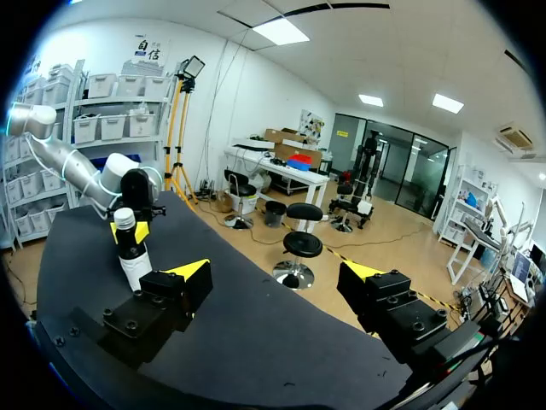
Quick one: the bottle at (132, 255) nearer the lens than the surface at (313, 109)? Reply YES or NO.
YES.

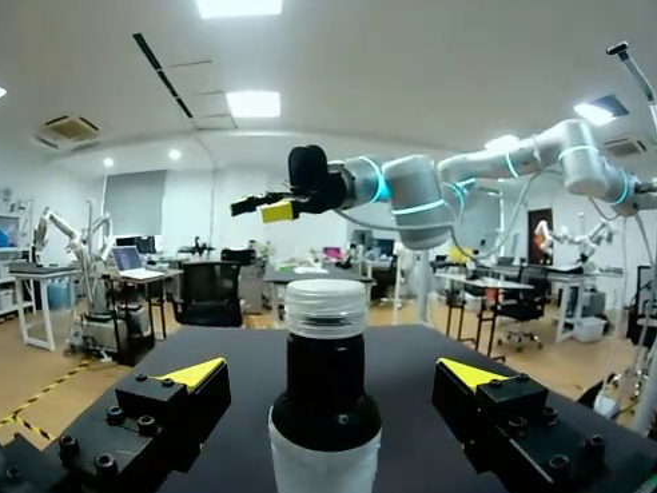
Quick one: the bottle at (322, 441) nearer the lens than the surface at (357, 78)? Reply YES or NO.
YES.

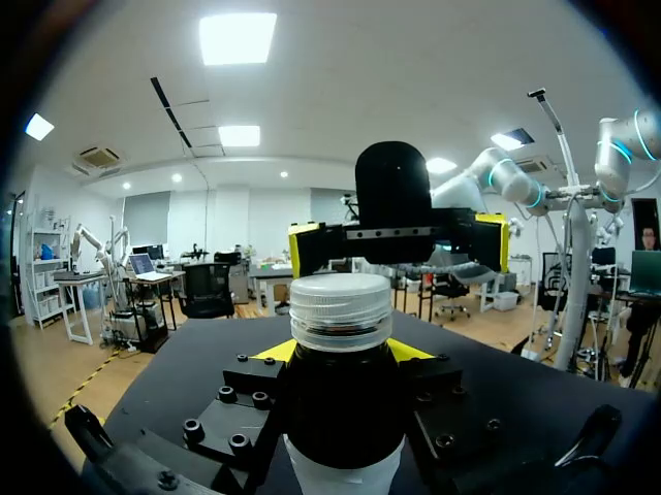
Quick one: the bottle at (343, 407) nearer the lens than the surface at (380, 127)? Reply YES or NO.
YES.

